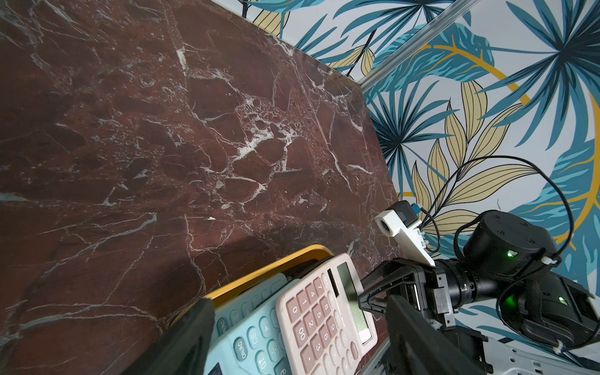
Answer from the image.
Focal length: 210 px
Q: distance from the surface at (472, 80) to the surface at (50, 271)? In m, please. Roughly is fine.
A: I get 0.93 m.
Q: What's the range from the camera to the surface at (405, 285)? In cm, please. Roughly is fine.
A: The camera is 27 cm from the surface at (405, 285).
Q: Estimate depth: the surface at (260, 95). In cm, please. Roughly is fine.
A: Its depth is about 43 cm.
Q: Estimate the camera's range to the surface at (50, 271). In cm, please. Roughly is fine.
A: The camera is 18 cm from the surface at (50, 271).
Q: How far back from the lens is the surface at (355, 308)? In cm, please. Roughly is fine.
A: Depth: 29 cm.
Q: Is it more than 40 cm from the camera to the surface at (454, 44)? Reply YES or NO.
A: YES.
